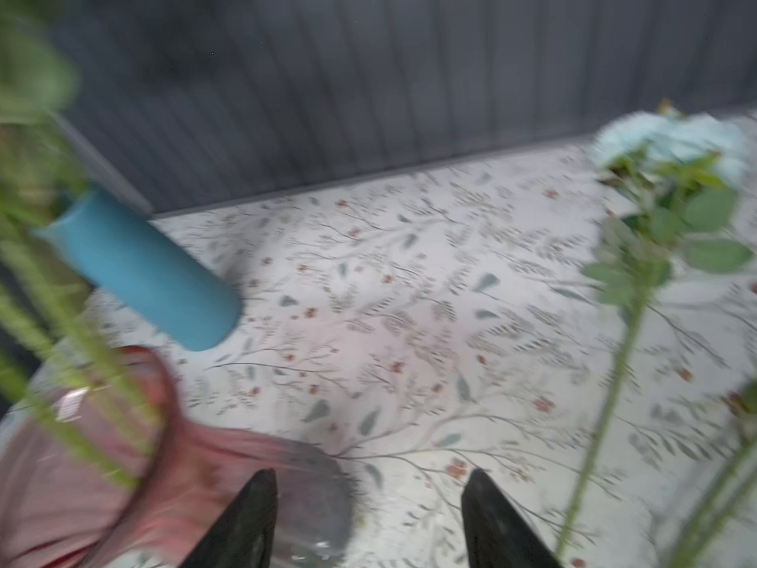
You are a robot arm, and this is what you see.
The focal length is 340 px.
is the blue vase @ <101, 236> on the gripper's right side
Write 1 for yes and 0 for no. 0
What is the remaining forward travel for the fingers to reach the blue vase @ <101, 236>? Approximately 257 mm.
